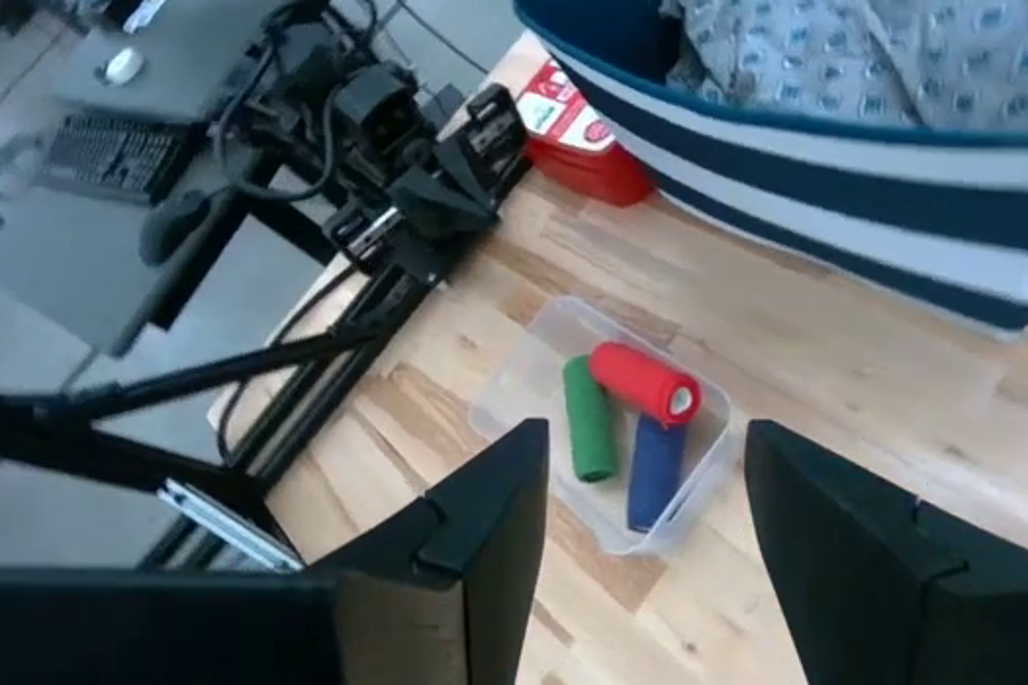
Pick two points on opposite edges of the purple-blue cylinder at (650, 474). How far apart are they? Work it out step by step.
Real size ~ 3.9 cm
Edges: (630, 472), (681, 478)
Apparent size = sqrt((681 - 630)**2 + (478 - 472)**2) = 51 px
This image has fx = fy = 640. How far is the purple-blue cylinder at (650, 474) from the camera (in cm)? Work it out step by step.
Depth = focal length * real size / apparent size = 640 * 3.9 / 51 = 48.9 cm
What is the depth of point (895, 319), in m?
0.503
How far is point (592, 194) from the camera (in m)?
0.681
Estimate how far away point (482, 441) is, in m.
0.615
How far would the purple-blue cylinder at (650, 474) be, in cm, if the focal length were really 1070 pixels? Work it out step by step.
Depth = focal length * real size / apparent size = 1070 * 3.9 / 51 = 81.8 cm
